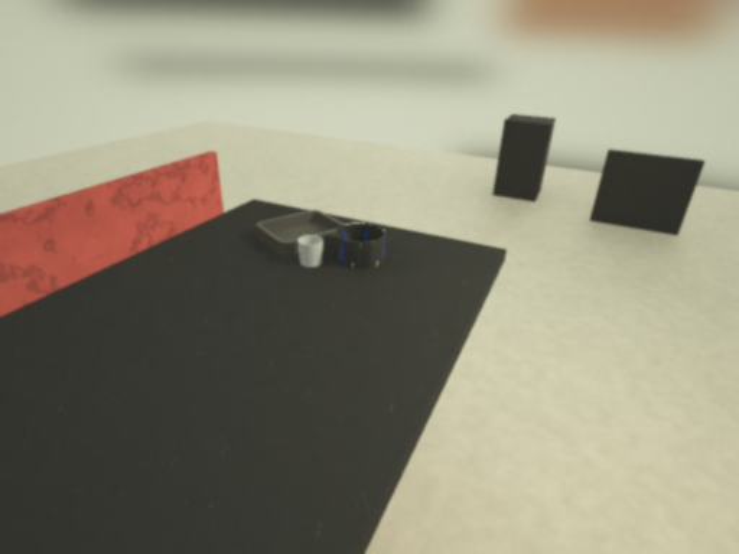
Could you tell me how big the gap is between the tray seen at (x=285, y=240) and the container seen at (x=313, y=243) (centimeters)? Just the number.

2.2

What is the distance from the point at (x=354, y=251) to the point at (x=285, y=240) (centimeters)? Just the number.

19.3

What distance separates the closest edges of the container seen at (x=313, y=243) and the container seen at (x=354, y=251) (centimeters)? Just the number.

2.5

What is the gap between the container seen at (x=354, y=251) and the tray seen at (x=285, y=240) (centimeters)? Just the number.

3.5

